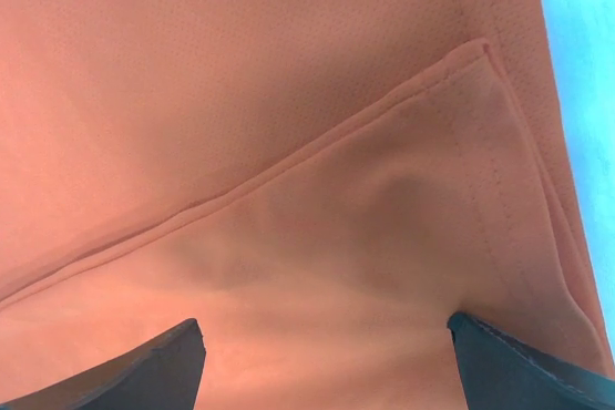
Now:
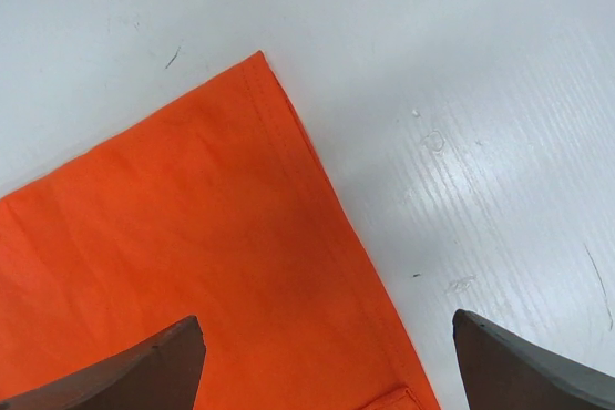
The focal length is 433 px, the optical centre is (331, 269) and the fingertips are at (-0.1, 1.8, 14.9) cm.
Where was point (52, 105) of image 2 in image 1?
out of view
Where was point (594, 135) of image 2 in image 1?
out of view
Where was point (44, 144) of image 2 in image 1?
out of view
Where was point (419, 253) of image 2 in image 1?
out of view
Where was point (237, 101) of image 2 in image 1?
out of view
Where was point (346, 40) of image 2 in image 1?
out of view
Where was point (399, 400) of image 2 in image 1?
[461, 71]
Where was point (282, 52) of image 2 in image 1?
out of view
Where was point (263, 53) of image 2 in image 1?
out of view
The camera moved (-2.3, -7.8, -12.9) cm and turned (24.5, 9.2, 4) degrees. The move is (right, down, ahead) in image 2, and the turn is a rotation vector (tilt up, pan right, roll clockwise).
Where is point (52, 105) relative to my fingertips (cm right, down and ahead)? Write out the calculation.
In image 1: out of view, so can't triangulate
Depth by eye ≈ 24.2 cm
Right of the camera ≈ -15.8 cm
Down from the camera ≈ -9.2 cm
From the fingertips = (right, down, depth) - fingertips = (-15.8, -9.2, 24.2) - (-0.1, 1.8, 14.9) = (-15.7, -11.0, 9.3) cm
Between the fingers? no
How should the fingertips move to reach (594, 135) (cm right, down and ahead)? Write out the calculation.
In image 1: out of view, so can't triangulate
Depth by eye ≈ 21.5 cm
Right of the camera = (x - centre x) · depth / focal length = (594 - 331) · 21.5 / 433 = 13.1 cm
Down from the camera = (y - centre y) · depth / focal length = (135 - 269) · 21.5 / 433 = -6.7 cm
From the fingertips = (right, down, depth) - fingertips = (13.1, -6.7, 21.5) - (-0.1, 1.8, 14.9) = (13.2, -8.5, 6.6) cm
Between the fingers? no
